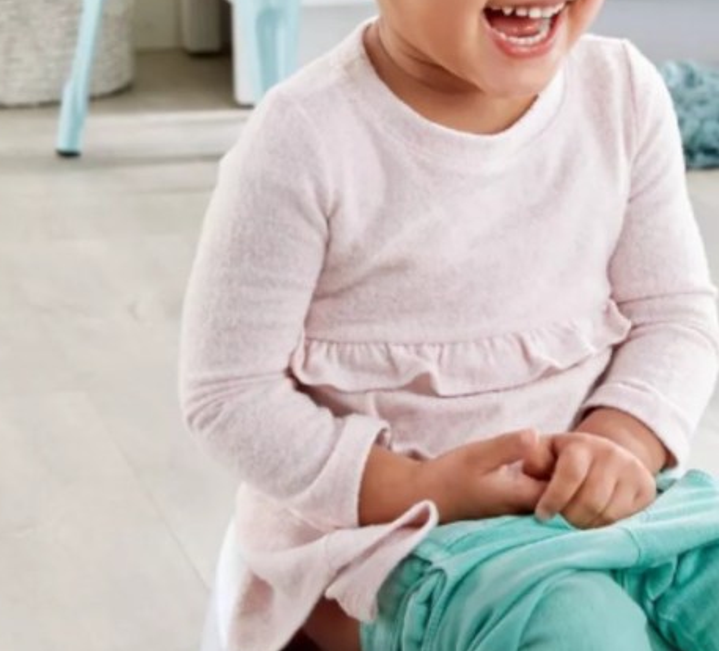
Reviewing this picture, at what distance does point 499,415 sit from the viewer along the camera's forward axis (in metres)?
1.25

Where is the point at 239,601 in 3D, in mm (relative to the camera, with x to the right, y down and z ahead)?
(-58, 135, 1262)

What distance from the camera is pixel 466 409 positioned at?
1.24 meters

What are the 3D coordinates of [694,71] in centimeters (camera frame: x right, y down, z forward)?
(45, -34, 345)

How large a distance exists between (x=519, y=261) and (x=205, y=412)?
0.17m

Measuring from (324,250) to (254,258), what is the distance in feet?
0.13

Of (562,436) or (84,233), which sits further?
(84,233)

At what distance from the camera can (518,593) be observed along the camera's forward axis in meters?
1.12

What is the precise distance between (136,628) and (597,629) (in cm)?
67

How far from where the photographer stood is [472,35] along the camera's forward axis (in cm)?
120

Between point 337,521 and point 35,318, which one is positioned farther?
point 35,318

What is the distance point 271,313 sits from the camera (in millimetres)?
1216

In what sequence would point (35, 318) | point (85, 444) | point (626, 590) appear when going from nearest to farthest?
point (626, 590), point (85, 444), point (35, 318)

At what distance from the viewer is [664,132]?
1316mm

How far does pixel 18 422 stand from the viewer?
7.19 feet

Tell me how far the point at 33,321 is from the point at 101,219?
16.9 inches

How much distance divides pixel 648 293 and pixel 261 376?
21 cm

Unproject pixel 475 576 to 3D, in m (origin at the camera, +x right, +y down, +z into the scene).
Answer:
(0.05, 0.11, 1.14)

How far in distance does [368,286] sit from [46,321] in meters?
1.29

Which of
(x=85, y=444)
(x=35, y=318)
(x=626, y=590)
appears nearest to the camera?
(x=626, y=590)

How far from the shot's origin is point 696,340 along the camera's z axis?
130 cm

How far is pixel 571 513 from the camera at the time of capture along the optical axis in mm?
1177

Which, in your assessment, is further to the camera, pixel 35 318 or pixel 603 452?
pixel 35 318
